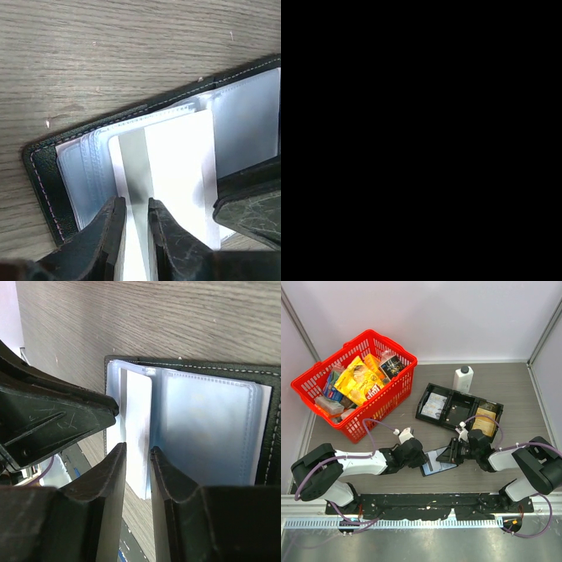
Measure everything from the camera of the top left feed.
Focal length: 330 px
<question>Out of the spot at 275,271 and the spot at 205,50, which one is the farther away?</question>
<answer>spot at 205,50</answer>
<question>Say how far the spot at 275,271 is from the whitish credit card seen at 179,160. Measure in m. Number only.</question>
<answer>0.130</answer>
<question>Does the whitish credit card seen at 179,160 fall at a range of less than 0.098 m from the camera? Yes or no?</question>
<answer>No.</answer>
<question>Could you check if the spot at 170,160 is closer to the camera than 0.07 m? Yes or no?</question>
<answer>No.</answer>
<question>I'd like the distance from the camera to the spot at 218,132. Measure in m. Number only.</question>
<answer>0.176</answer>
